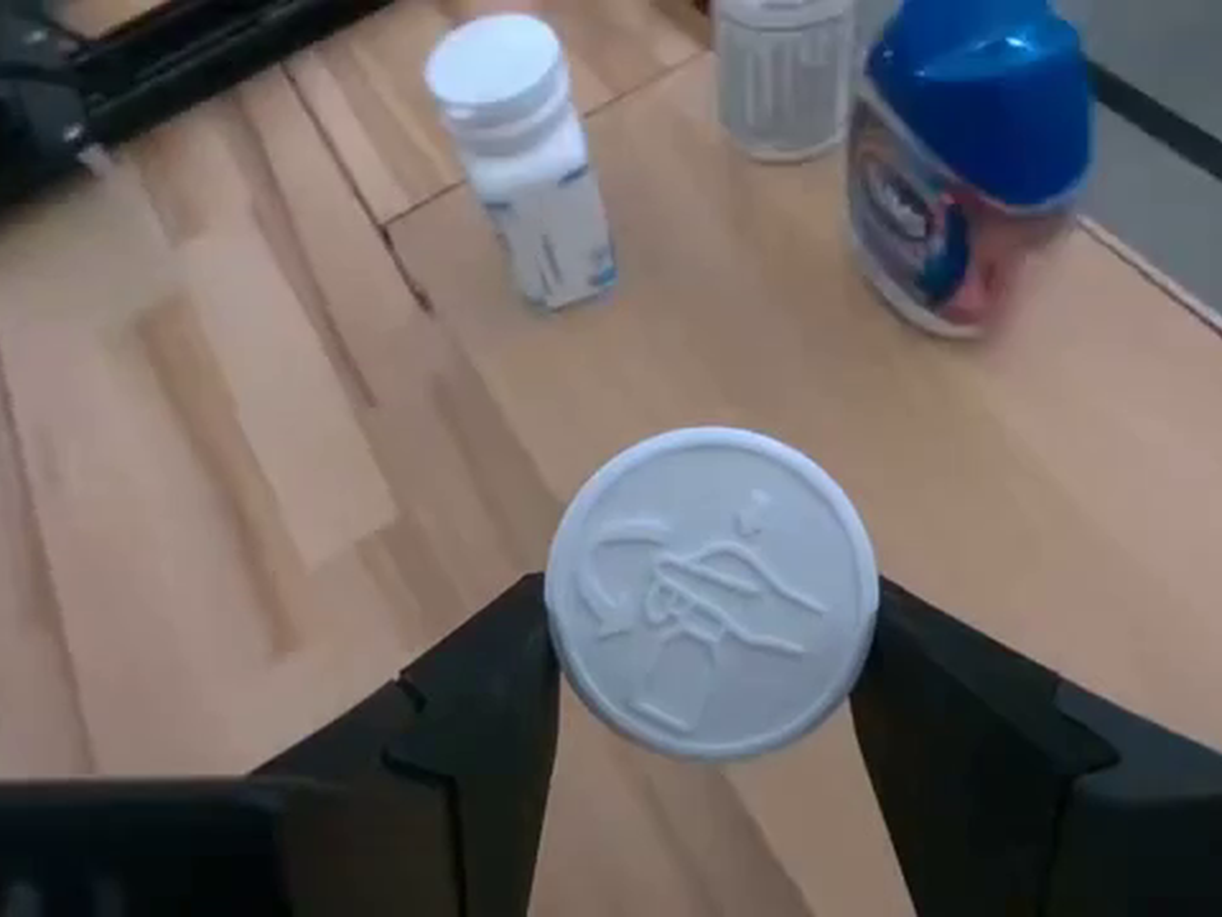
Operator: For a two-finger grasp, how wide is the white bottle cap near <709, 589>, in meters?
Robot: Roughly 0.038 m.
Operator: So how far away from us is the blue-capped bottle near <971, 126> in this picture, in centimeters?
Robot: Estimated at 19.6 cm.
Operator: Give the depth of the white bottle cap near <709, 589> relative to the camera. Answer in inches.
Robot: Around 3.7 in.
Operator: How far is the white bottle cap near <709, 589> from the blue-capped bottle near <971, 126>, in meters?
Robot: I'd say 0.156 m.
